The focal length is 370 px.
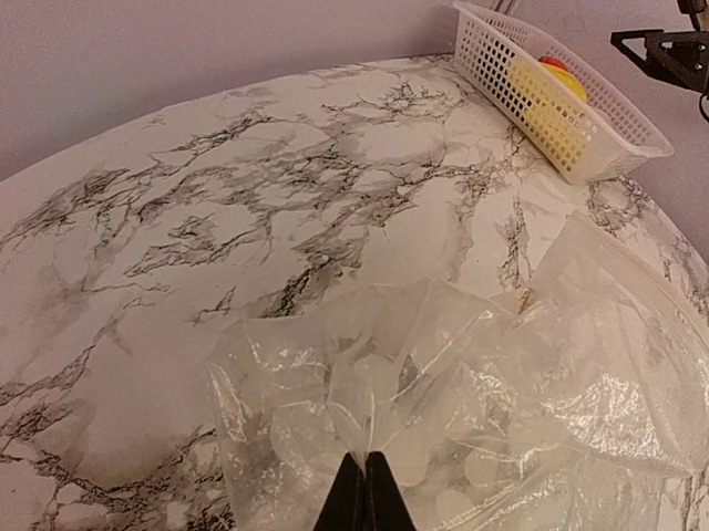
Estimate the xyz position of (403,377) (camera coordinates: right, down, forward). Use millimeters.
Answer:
(23, 57, 198)

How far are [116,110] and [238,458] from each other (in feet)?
1.041

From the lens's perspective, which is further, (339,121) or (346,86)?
(346,86)

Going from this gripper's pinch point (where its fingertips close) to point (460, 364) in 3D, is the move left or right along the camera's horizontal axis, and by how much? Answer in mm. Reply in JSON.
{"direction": "right", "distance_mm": 58}

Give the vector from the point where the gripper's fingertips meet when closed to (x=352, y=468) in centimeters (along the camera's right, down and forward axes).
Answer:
(-0.3, -0.7, -1.2)

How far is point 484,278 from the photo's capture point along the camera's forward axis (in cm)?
28.7

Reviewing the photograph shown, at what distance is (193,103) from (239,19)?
9.9 centimetres

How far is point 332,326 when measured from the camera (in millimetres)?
210

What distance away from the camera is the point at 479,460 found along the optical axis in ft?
0.620

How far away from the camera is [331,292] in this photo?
9.54 inches

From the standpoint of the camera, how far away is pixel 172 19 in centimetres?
25.1

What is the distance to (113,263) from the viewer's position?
0.679ft

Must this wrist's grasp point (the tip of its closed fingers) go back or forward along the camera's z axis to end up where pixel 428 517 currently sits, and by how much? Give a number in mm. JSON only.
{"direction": "forward", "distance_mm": 70}

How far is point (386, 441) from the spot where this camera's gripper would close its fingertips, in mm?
88

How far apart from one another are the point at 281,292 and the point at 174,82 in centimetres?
25.0

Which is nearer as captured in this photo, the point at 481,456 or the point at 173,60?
the point at 481,456

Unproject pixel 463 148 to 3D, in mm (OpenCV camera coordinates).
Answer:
(113, -137, 387)

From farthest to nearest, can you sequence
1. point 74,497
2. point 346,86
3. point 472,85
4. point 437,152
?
point 472,85, point 346,86, point 437,152, point 74,497

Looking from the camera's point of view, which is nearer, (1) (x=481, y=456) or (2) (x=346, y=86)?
(1) (x=481, y=456)

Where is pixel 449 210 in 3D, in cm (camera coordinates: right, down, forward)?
(7.7, -5.5, 32.0)

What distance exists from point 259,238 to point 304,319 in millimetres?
73

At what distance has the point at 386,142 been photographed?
1.152ft

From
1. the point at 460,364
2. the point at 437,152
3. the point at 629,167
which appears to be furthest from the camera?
the point at 629,167

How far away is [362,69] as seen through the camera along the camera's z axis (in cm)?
43.4

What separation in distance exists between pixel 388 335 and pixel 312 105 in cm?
26.1

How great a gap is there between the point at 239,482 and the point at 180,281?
12.6 cm

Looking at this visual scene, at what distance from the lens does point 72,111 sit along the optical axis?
0.240m
